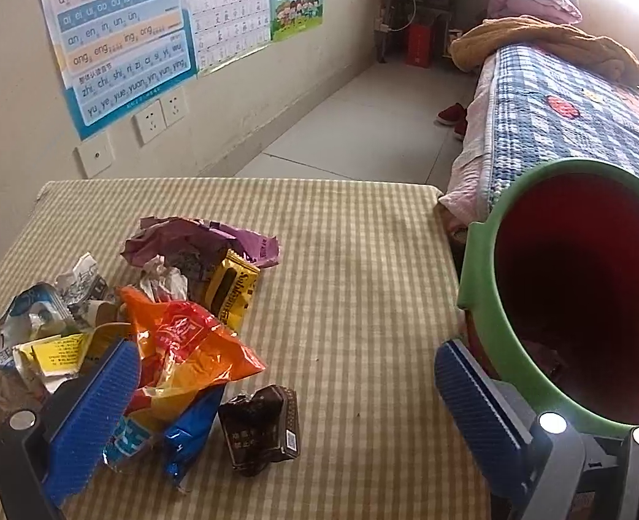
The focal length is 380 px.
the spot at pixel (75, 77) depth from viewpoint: 59.5 centimetres.
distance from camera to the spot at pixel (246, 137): 125.7 centimetres.
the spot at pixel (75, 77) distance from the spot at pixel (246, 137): 70.9 centimetres.
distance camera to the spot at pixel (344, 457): 24.6 centimetres.
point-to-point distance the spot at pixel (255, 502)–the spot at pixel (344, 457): 7.1 centimetres.
